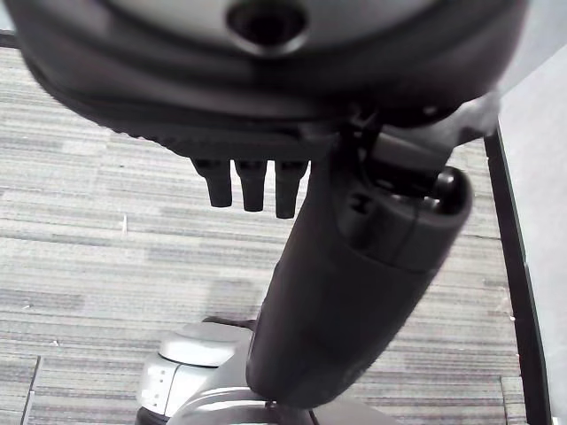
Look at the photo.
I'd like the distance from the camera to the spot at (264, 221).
approximately 67.2 cm

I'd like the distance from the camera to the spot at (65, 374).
approximately 51.7 cm

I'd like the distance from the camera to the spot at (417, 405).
approximately 58.6 cm

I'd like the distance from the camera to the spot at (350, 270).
approximately 6.5 cm

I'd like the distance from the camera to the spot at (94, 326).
approximately 55.1 cm

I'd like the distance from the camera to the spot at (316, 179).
approximately 6.4 cm

